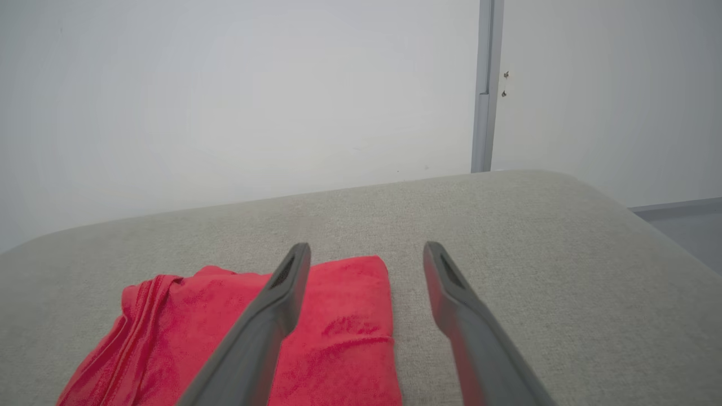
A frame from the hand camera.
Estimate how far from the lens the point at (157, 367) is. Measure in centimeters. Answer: 19.3 centimeters.
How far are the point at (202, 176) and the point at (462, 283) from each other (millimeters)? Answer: 719 millimeters or so.
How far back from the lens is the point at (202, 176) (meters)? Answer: About 0.666 meters from the camera.
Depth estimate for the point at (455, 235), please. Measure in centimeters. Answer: I'd say 31.1 centimeters.
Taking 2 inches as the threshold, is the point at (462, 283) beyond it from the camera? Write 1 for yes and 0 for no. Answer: 1
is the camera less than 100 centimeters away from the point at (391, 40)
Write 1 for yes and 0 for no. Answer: 1
